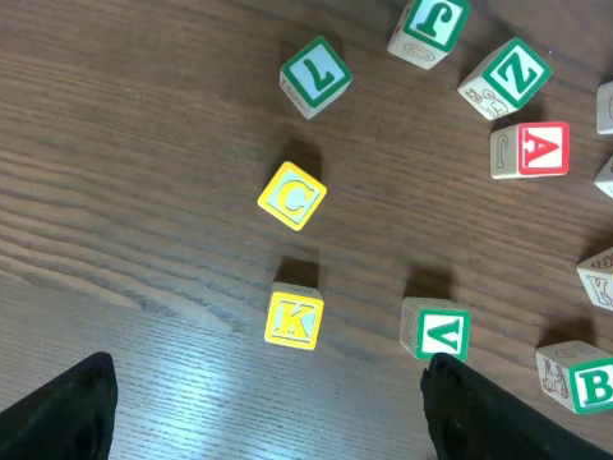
- the block at (511,74) side-to-side offset from the jaws: Right by 13.7 cm
- sensor-to-yellow cube at (293,196) distance: 23.4 cm
- TCP vertical move in camera frame for the block at (511,74): Up
- the yellow cube at (293,196) sideways correction: Right by 1.5 cm
- the block at (511,74) depth value: 22.9 cm
